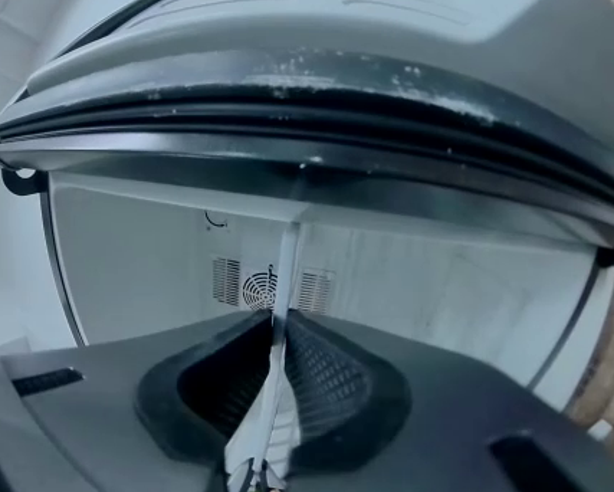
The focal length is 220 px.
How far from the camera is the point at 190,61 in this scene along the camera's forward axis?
3.9 centimetres

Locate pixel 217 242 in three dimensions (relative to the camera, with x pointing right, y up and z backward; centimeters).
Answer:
(-14.1, 0.3, -32.7)

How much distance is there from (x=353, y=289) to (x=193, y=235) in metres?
0.266

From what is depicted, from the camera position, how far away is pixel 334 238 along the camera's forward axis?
0.322 meters

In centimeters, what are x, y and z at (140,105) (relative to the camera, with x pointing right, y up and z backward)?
(-4.4, 3.6, -4.0)

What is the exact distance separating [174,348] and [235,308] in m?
0.319

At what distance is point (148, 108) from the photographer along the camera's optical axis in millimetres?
40

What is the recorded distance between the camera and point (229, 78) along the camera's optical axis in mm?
37

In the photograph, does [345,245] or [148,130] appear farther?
[345,245]

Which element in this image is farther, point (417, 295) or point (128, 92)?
point (417, 295)

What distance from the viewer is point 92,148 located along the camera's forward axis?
4.3 centimetres

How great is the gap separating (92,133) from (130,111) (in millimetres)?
20

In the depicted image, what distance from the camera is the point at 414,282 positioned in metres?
0.314

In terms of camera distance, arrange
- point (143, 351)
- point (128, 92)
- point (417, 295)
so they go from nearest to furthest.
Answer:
point (128, 92), point (143, 351), point (417, 295)

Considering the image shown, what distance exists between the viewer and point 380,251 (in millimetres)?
321

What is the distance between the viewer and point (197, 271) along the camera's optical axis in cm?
34.6

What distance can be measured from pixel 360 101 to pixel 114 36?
0.325 feet
